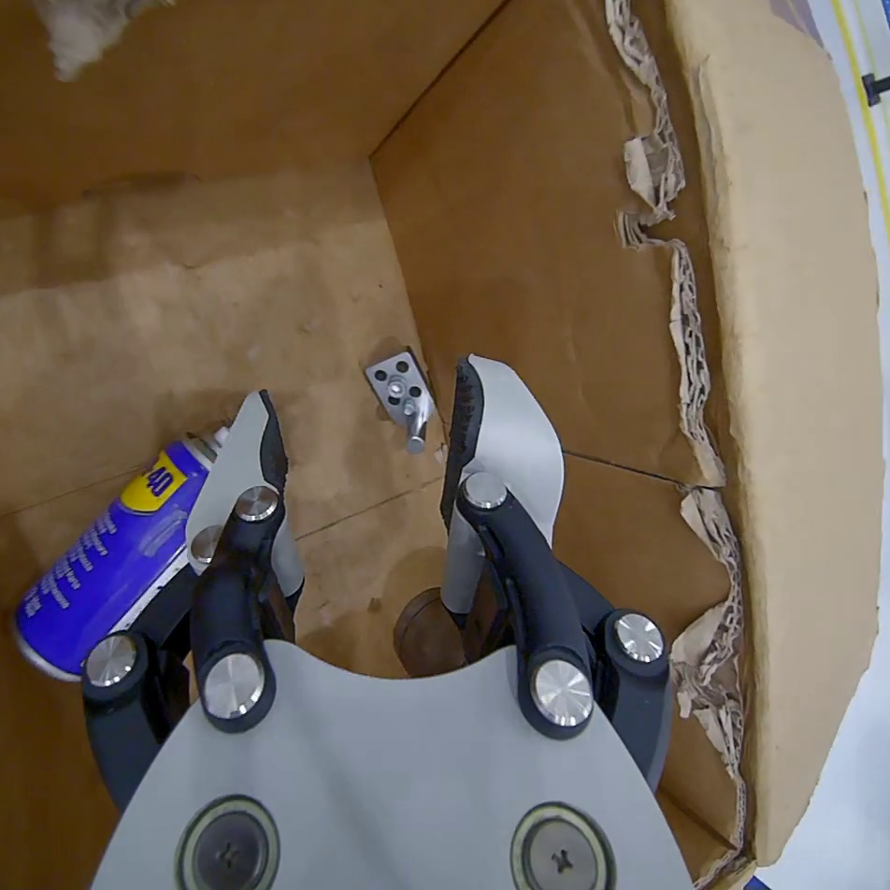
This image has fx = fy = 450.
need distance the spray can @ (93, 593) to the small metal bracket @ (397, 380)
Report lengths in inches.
5.7 inches or so.
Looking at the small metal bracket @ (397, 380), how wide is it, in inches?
I'd put it at 0.9 inches.
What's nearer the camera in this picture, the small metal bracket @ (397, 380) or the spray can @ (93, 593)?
It looks like the spray can is nearer.
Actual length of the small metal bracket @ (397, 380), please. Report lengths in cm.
Looks like 4.3 centimeters.
